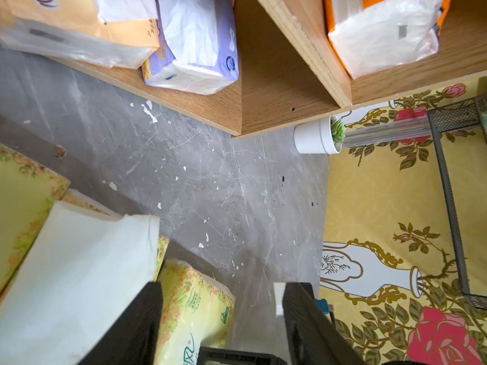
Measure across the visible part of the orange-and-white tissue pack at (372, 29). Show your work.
Physical size ≈ 9.7 cm
Edges: (327, 29), (440, 29)
Apparent size = 440 − 327 = 113 px
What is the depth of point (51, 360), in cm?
12.7
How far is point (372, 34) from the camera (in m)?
0.178
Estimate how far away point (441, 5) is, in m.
0.162
